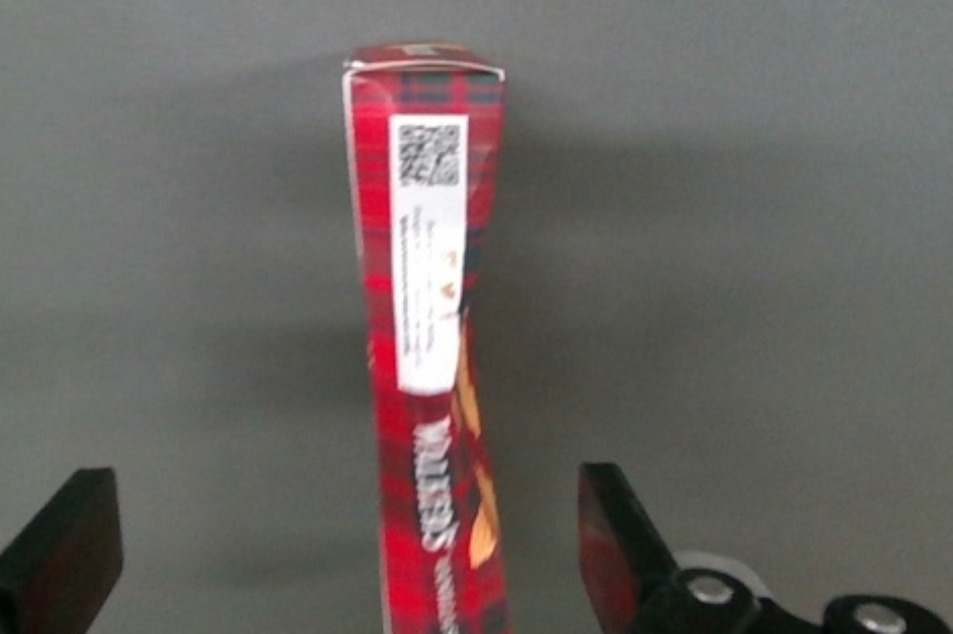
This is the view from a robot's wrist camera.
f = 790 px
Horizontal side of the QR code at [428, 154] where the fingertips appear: left
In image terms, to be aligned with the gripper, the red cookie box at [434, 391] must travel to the left.
